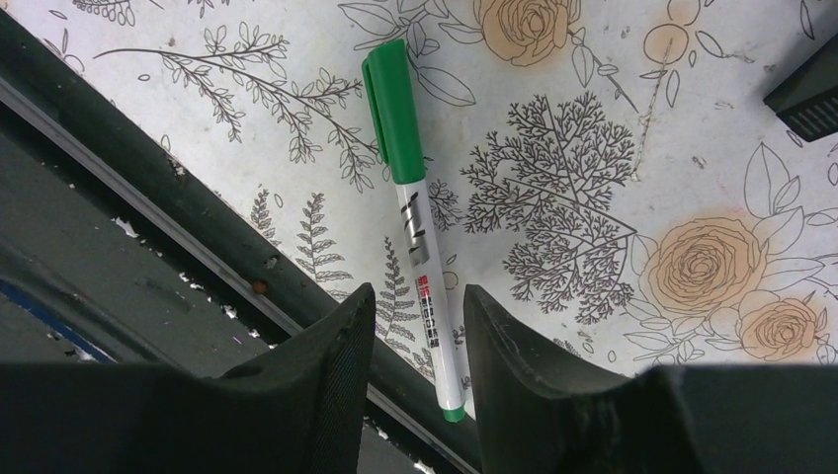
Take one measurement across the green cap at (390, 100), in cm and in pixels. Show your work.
Real size ≈ 4.1 cm
Opposite edges: (381, 46), (405, 183)
Size in pixels = √((405 − 381)² + (183 − 46)²) = 139 px
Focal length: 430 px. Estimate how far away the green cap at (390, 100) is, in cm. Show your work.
Depth = focal length × real size / size in pixels = 430 × 4.1 / 139 = 12.7 cm
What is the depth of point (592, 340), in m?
0.165
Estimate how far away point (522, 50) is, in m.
0.129
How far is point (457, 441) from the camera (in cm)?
19.3
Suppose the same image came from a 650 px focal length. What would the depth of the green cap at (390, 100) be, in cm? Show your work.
Depth = focal length × real size / size in pixels = 650 × 4.1 / 139 = 19.2 cm
